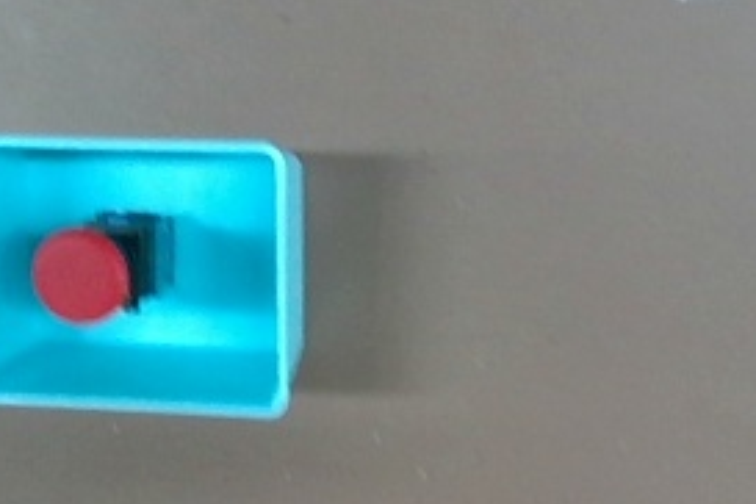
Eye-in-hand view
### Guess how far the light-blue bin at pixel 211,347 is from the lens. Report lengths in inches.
Depth: 19.7 inches.

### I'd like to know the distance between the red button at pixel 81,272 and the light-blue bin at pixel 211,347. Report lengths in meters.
Best guess: 0.095 meters.

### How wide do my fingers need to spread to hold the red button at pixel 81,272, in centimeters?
Maybe 3.9 centimeters.

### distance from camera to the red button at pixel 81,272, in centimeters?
That's 41.8 centimeters.

